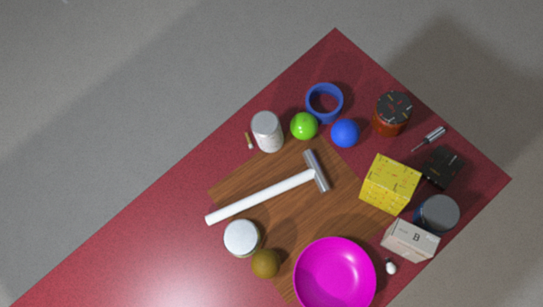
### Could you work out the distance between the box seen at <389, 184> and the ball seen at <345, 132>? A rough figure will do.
Estimated: 204 millimeters.

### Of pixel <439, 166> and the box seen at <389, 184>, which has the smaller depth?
The box seen at <389, 184>.

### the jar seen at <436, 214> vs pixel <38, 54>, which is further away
Pixel <38, 54> is the more distant one.

